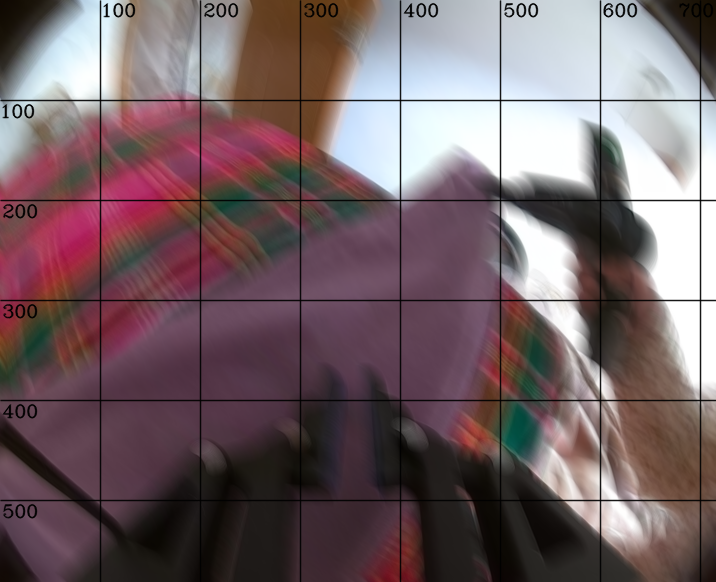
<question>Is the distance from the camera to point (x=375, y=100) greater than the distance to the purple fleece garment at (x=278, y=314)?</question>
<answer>Yes</answer>
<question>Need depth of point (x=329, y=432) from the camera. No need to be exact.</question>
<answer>Approx. 0.08 m</answer>
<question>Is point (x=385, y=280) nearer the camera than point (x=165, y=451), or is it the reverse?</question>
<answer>Point (x=165, y=451)</answer>
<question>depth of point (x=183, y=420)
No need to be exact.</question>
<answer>Approx. 0.10 m</answer>
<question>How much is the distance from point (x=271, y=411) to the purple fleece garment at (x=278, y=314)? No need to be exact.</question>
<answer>Approx. 0.05 m</answer>
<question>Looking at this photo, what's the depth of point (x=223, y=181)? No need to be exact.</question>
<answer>Approx. 0.22 m</answer>
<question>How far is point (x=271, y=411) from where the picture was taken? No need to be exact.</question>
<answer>Approx. 0.12 m</answer>
